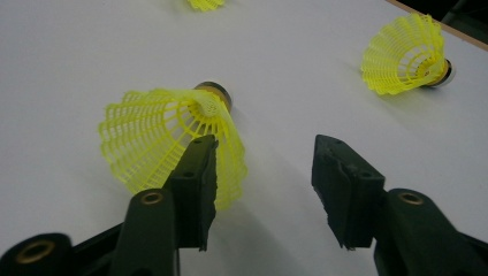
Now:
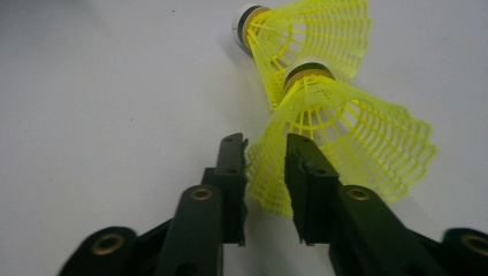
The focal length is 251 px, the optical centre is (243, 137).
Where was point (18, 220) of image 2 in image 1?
[39, 31]
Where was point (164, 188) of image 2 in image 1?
[123, 26]
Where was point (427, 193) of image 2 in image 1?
[263, 37]
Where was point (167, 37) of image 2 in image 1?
out of view
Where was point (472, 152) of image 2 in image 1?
[291, 27]
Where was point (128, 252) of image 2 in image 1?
on the gripper
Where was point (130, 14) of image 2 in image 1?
out of view
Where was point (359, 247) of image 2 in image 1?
on the gripper
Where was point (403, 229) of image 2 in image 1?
on the gripper
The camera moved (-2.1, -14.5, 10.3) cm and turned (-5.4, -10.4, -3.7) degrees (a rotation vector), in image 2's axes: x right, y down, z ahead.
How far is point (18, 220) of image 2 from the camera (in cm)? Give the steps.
Same point in image 1: (39, 31)
Lens distortion: small
With the camera's turn undone = (39, 31) rotated by (5.4, 10.4, 3.7) degrees = (106, 6)
Shift in y = 6 − 220 = -214 px
Pixels from centre = 6 − 137 = -131 px
Depth = (focal length × move down − pixels from centre × move ahead) / shift = (251 × (-14.5) − (-131) × 10.3) / (-214) = (-3639.5 − (-1349.3)) / (-214) = -2290.2 / (-214) = 10.7 cm
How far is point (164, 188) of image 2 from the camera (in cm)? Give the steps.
Same point in image 1: (123, 26)
Lens distortion: small
With the camera's turn undone = (123, 26) rotated by (5.4, 10.4, 3.7) degrees = (179, -1)
Shift in y = -1 − 188 = -189 px
Pixels from centre = -1 − 137 = -138 px
Depth = (focal length × move down − pixels from centre × move ahead) / shift = (251 × (-14.5) − (-138) × 10.3) / (-189) = (-3639.5 − (-1421.4)) / (-189) = -2218.1 / (-189) = 11.7 cm
